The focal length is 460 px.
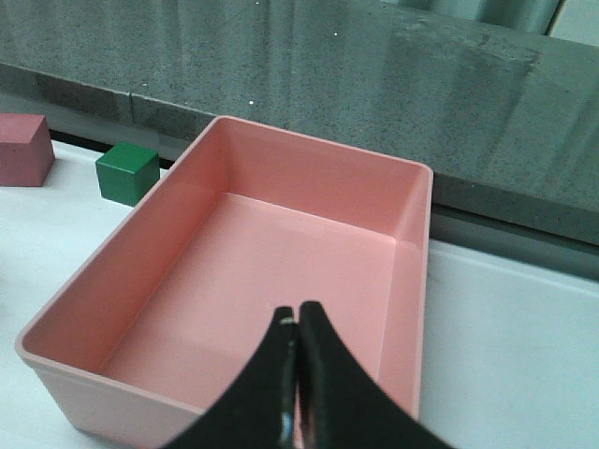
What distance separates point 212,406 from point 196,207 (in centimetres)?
42.6

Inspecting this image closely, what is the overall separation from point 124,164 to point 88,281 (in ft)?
0.698

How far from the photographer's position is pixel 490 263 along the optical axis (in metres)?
0.532

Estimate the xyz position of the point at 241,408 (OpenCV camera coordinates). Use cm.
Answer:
(-0.8, 3.0, 7.1)

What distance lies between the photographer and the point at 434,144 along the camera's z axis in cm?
54.0

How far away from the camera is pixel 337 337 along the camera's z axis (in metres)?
0.095

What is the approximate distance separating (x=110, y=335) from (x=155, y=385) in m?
0.054

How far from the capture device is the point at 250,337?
406mm

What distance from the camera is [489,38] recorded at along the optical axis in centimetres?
89.0

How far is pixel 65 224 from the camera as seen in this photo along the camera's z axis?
497 mm

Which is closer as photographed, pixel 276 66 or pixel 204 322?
pixel 204 322

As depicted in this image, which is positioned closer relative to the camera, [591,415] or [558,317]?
[591,415]

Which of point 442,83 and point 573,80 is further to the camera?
point 573,80

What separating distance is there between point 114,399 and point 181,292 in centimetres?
16.4

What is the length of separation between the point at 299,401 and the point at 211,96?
19.72 inches

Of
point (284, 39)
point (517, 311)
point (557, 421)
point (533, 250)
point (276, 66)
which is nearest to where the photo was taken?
point (557, 421)

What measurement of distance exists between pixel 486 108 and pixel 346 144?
0.816 feet

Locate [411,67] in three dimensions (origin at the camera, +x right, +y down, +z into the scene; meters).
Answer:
(0.178, -0.226, 0.719)

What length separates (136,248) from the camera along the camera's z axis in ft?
1.248

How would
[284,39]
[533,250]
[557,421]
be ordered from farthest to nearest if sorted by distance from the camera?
[284,39], [533,250], [557,421]

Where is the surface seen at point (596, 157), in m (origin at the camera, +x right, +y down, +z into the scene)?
(0.367, -0.069, 0.569)

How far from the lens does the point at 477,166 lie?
0.513m

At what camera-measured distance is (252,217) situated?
529mm
